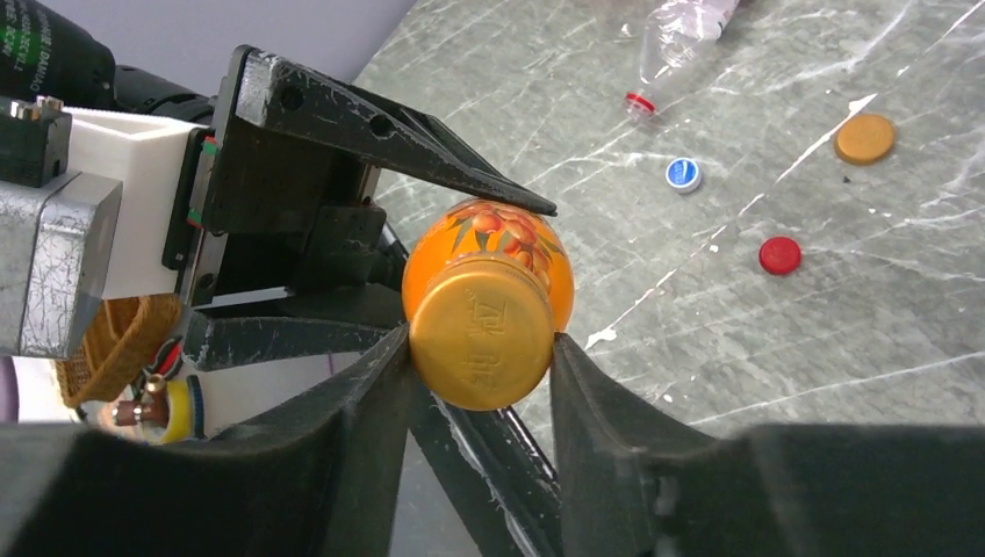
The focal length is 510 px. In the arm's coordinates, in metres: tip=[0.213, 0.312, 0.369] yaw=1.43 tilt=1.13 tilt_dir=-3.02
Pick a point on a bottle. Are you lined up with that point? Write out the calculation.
Bottle: pixel (487, 290)
Spot straight below the gripper: (690, 362)
Gap right in the image ≈ 0.012 m, after correcting for the viewing angle (in raw pixels, the point is left of the landing spot)
Gap up in the image ≈ 0.011 m
Image right, in the arm's axes = (cos(yaw), sin(yaw)) = (cos(1.43), sin(1.43)) = (0.140, 0.990)
Image up, in the arm's axes = (-sin(yaw), cos(yaw)) = (-0.990, 0.140)
Move = gap right × image right + gap up × image up = 0.012 × (0.140, 0.990) + 0.011 × (-0.990, 0.140) = (-0.009, 0.013) m
Target = tip + move = (0.213, 0.312) + (-0.009, 0.013) = (0.204, 0.325) m
Distance to move = √((-0.009)² + 0.013²) = 0.016 m
Lined up (within 0.02 m)? 0.016 < 0.02, so yes
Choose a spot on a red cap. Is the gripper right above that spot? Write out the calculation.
Red cap: pixel (781, 250)
Spot straight below the gripper: (690, 362)
Gap right in the image ≈ 0.082 m
Gap up in the image ≈ 0.092 m
Image right, in the arm's axes = (cos(yaw), sin(yaw)) = (cos(1.43), sin(1.43)) = (0.140, 0.990)
Image up, in the arm's axes = (-sin(yaw), cos(yaw)) = (-0.990, 0.140)
Move = gap right × image right + gap up × image up = 0.082 × (0.140, 0.990) + 0.092 × (-0.990, 0.140) = (-0.080, 0.094) m
Target = tip + move = (0.213, 0.312) + (-0.080, 0.094) = (0.133, 0.406) m
Distance to move = √((-0.080)² + 0.094²) = 0.123 m
Lined up (within 0.02 m)? 0.123 ≥ 0.02, so no
